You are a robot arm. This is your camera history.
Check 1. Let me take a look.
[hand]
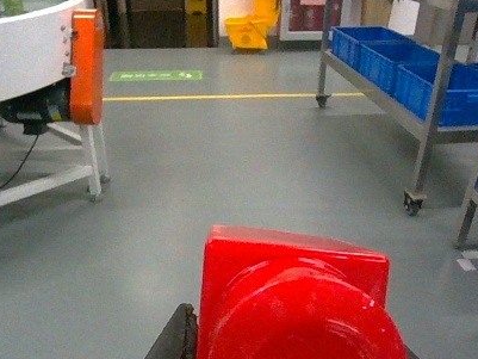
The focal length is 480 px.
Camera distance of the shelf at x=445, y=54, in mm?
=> 1827 mm
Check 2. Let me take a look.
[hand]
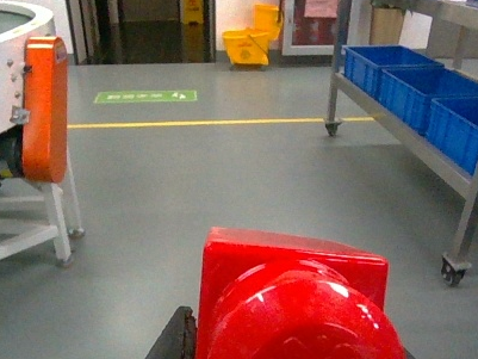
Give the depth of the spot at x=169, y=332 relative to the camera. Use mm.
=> 87 mm
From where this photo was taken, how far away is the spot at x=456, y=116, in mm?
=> 1719 mm
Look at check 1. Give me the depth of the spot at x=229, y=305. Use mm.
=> 71 mm
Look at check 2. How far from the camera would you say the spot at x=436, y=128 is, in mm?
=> 1850 mm
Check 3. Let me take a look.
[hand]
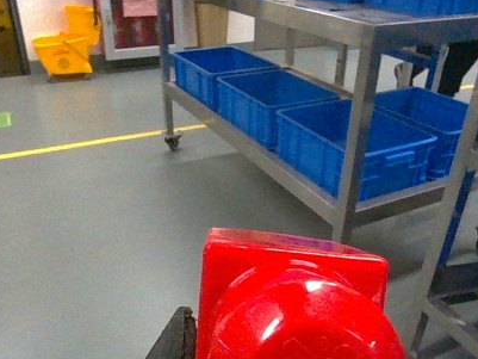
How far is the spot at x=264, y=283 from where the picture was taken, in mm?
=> 74 mm
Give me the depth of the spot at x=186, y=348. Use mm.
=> 83 mm
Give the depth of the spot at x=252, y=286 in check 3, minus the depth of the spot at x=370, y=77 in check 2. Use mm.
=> -2369 mm
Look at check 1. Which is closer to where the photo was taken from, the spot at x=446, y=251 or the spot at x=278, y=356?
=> the spot at x=278, y=356
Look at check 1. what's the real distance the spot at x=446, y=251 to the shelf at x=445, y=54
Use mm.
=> 753 mm
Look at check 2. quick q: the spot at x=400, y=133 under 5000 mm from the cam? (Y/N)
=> Y
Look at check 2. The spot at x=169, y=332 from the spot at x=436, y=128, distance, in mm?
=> 1933 mm
